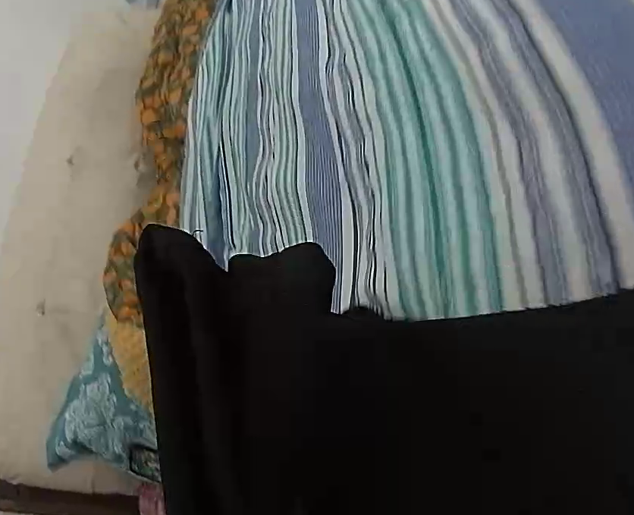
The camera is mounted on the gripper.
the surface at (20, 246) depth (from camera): 102.7 cm
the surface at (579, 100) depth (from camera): 20.2 cm
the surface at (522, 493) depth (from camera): 17.7 cm
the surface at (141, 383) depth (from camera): 71.2 cm
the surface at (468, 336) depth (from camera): 24.7 cm
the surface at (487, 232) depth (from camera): 25.5 cm
